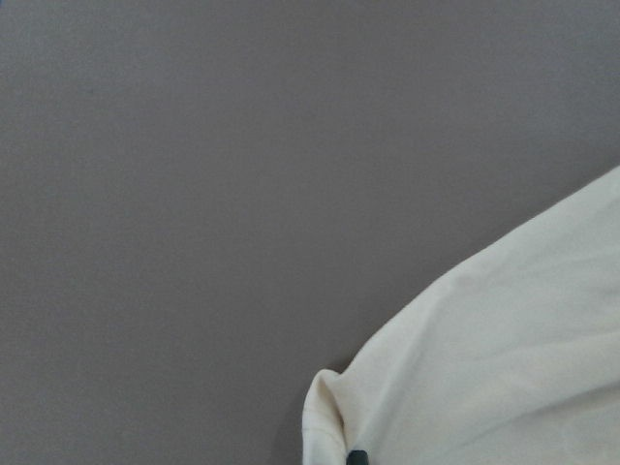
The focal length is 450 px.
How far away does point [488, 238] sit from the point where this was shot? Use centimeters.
17.5 cm.
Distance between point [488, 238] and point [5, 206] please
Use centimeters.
18.8 cm.
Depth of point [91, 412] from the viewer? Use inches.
6.3 in.
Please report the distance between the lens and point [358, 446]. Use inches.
6.1 in.
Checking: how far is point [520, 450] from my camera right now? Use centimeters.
15.6 cm.
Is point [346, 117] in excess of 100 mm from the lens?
Yes.
